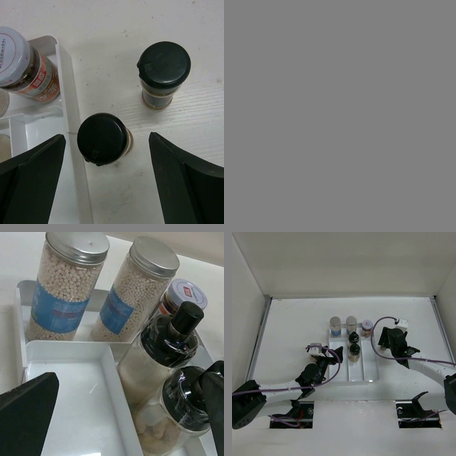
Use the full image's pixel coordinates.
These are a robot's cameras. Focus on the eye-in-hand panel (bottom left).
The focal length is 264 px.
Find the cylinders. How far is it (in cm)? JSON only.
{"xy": [71, 278], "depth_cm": 24.8}
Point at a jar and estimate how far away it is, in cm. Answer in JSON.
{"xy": [181, 295], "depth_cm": 36.4}
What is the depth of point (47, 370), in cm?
31.0
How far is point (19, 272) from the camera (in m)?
0.397
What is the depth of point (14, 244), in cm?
43.3
